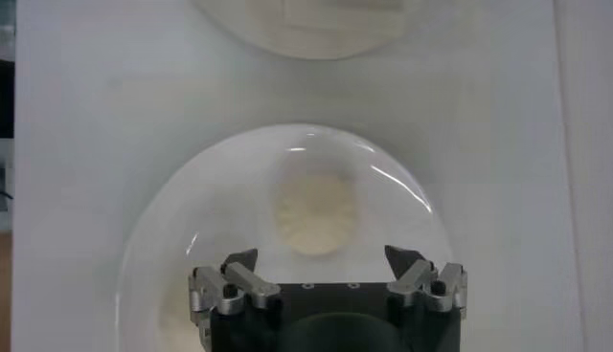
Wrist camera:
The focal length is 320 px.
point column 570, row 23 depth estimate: 37.7 centimeters
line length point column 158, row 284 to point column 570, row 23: 53.2 centimeters
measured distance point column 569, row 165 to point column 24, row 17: 58.3 centimeters
